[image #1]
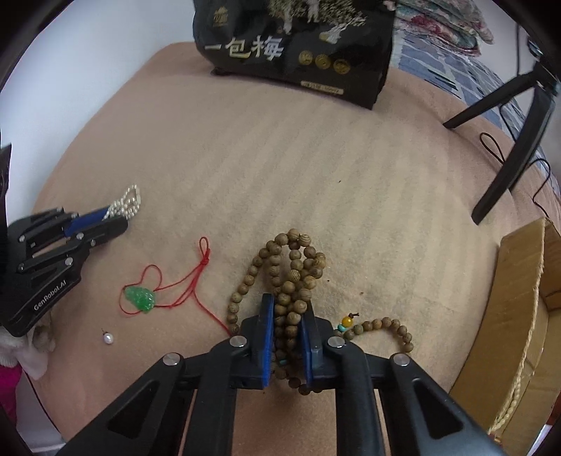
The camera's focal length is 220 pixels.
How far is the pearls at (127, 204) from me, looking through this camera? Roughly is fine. 16 cm
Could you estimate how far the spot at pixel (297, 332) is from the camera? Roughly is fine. 10 cm
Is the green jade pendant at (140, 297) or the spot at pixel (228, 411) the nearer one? The spot at pixel (228, 411)
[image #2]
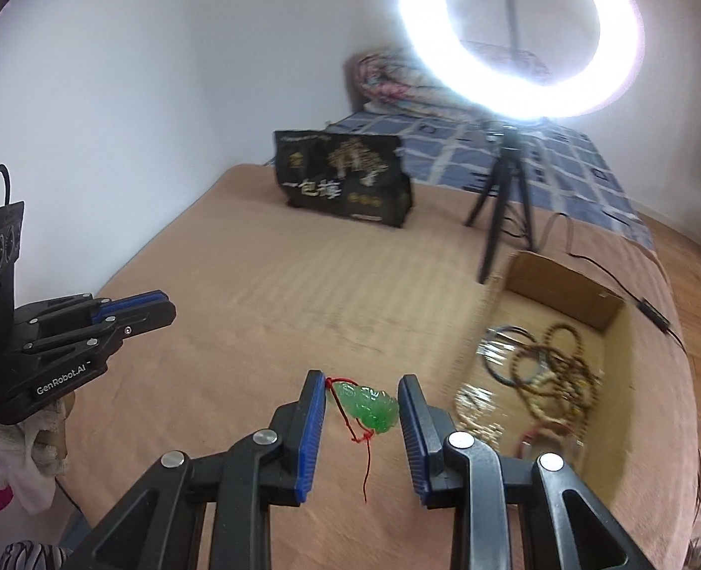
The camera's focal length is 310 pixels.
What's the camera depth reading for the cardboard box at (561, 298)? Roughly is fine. 31 cm
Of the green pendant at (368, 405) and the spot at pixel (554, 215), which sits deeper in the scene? The spot at pixel (554, 215)
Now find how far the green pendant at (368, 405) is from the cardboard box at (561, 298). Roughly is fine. 32 cm
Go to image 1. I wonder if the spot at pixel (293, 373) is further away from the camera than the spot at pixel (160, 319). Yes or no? No
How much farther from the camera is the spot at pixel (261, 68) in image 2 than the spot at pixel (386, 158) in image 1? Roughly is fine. 49 cm
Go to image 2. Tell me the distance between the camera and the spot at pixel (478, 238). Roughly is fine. 45 cm
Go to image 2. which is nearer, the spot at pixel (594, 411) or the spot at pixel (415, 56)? The spot at pixel (594, 411)
